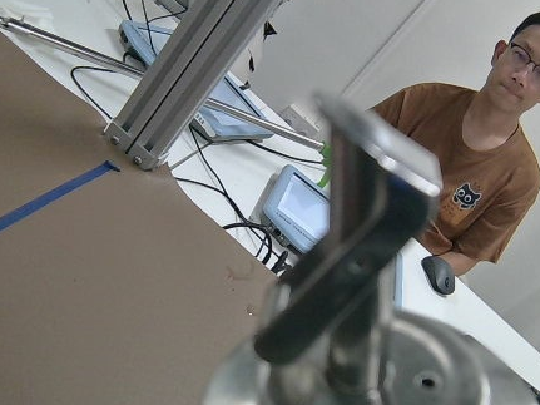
hey which is further back, point 322,327 or point 402,294
Options: point 402,294 | point 322,327
=> point 402,294
hey which is further back, point 213,136 or point 400,16
Options: point 400,16 | point 213,136
=> point 400,16
hey which is further back, point 270,151 or point 70,154
Options: point 70,154 | point 270,151
=> point 270,151
